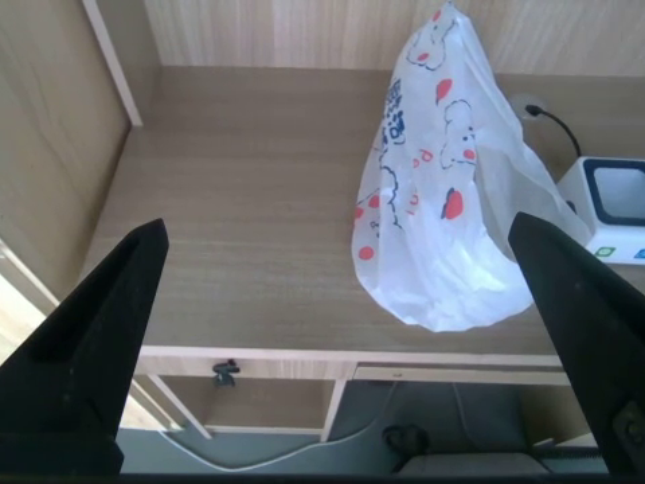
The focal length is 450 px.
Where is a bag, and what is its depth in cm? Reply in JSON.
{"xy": [454, 175], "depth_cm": 40.7}
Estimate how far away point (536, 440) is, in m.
1.037
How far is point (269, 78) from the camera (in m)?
0.703
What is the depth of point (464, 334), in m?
0.466
